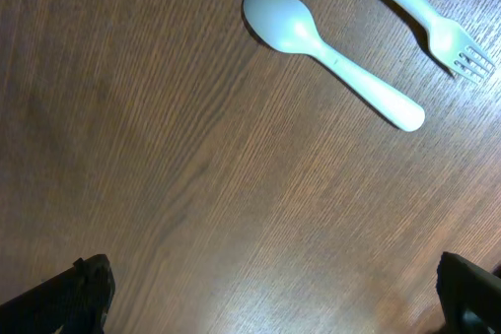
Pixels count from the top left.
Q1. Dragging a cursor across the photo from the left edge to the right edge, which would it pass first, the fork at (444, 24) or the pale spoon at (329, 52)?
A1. the pale spoon

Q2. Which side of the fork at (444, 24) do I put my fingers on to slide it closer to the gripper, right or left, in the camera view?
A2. right

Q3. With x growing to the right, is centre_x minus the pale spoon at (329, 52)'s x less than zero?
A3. yes

